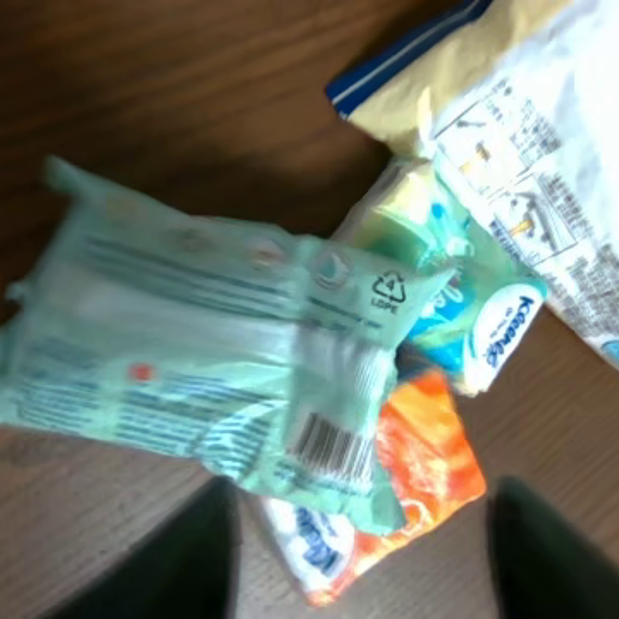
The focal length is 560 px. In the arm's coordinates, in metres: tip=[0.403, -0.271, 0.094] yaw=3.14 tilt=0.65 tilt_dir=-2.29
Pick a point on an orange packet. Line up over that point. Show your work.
Orange packet: pixel (425, 453)
Going straight down, the gripper lands at: (254, 438)
Error right in the picture ≈ 0.061 m
Error up in the picture ≈ -0.012 m
Picture right, in the arm's axes = (cos(yaw), sin(yaw)) = (cos(3.14), sin(3.14)) = (-1.000, 0.002)
Picture up, in the arm's axes = (-sin(yaw), cos(yaw)) = (-0.002, -1.000)
Move = error right · picture right + error up · picture up = 0.061 · (-1.000, 0.002) + (-0.012) · (-0.002, -1.000) = (-0.061, 0.012) m
New position = tip + move = (0.403, -0.271) + (-0.061, 0.012) = (0.342, -0.259) m
Distance to move = √((-0.061)² + 0.012²) = 0.062 m
Lined up to begin with (within 0.02 m)? 0.062 ≥ 0.02, so no
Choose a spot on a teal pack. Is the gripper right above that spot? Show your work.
Teal pack: pixel (200, 343)
Going straight down, the gripper lands at: (254, 438)
Error right in the picture ≈ -0.015 m
Error up in the picture ≈ 0.026 m
Picture right, in the arm's axes = (cos(yaw), sin(yaw)) = (cos(3.14), sin(3.14)) = (-1.000, 0.002)
Picture up, in the arm's axes = (-sin(yaw), cos(yaw)) = (-0.002, -1.000)
Move = error right · picture right + error up · picture up = -0.015 · (-1.000, 0.002) + 0.026 · (-0.002, -1.000) = (0.015, -0.026) m
New position = tip + move = (0.403, -0.271) + (0.015, -0.026) = (0.418, -0.297) m
Distance to move = √(0.015² + (-0.026)²) = 0.030 m
Lined up (within 0.02 m)? 0.030 ≥ 0.02, so no
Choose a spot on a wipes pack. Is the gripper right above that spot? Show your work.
Wipes pack: pixel (554, 83)
Going straight down, the gripper lands at: (254, 438)
Error right in the picture ≈ 0.090 m
Error up in the picture ≈ 0.107 m
Picture right, in the arm's axes = (cos(yaw), sin(yaw)) = (cos(3.14), sin(3.14)) = (-1.000, 0.002)
Picture up, in the arm's axes = (-sin(yaw), cos(yaw)) = (-0.002, -1.000)
Move = error right · picture right + error up · picture up = 0.090 · (-1.000, 0.002) + 0.107 · (-0.002, -1.000) = (-0.090, -0.107) m
New position = tip + move = (0.403, -0.271) + (-0.090, -0.107) = (0.313, -0.378) m
Distance to move = √((-0.090)² + (-0.107)²) = 0.140 m
Lined up (within 0.02 m)? 0.140 ≥ 0.02, so no
